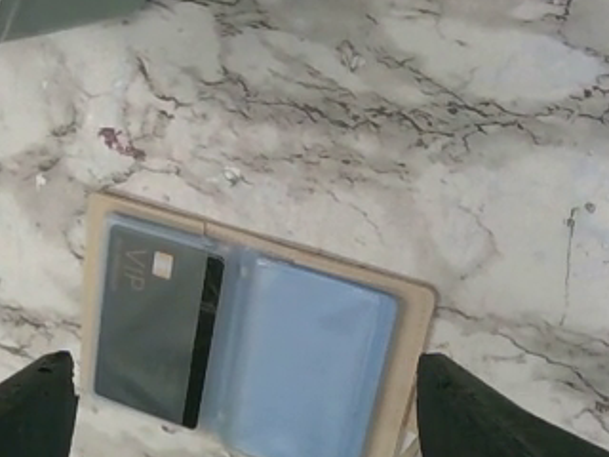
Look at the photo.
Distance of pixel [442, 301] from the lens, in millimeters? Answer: 291mm or so.
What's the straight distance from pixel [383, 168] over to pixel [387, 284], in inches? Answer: 1.8in
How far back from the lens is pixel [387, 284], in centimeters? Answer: Depth: 29.6cm.
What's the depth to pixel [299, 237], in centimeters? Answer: I'd say 30.6cm.
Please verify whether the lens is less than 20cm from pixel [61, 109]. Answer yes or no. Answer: no
